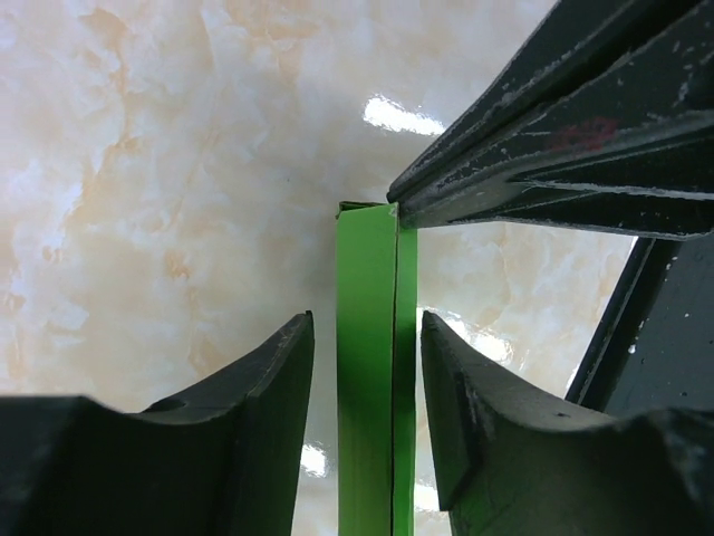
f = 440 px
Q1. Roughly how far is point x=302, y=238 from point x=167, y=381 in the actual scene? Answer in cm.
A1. 9.7

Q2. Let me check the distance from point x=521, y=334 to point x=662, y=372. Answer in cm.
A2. 7.9

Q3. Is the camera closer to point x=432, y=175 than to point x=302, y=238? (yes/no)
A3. Yes

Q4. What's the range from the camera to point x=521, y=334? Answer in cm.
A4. 22.3

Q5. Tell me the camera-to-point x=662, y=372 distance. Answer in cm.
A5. 22.7

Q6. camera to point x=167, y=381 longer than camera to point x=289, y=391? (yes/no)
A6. Yes

